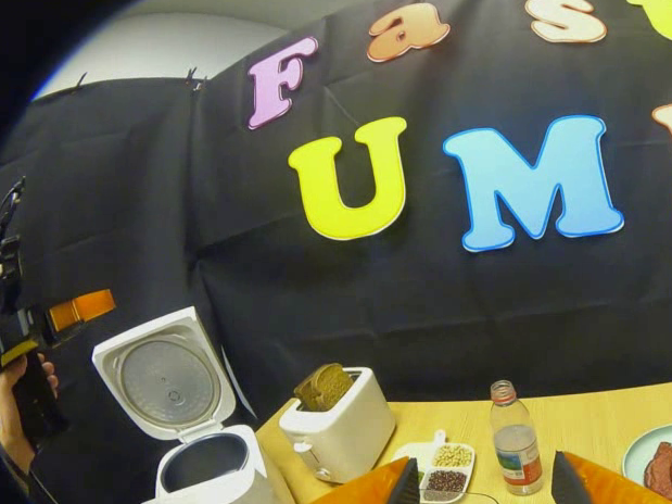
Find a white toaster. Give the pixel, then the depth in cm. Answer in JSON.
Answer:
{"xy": [339, 435], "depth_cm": 48.9}

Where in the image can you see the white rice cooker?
[208, 480]

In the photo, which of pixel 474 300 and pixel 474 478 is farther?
pixel 474 300

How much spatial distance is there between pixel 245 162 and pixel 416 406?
0.872 meters

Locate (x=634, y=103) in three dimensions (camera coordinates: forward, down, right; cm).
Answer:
(48.2, -40.8, 55.6)

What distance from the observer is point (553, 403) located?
50.9 centimetres

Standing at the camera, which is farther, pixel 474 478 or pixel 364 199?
pixel 364 199

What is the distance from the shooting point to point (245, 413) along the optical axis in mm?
1006

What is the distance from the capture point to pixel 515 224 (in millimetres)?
649

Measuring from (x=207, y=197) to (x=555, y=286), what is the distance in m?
1.016

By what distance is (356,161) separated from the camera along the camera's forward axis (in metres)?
0.821

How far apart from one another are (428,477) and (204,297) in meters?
0.861

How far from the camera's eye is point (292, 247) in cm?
93.4

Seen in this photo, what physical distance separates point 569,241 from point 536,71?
45.3 cm

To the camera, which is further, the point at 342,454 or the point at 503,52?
the point at 503,52

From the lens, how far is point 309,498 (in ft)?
1.578

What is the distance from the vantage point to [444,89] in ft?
2.311

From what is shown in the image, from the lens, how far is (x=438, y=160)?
725 millimetres

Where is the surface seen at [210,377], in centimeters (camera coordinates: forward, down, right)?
(55.3, 22.1, -23.9)

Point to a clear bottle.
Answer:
(517,450)
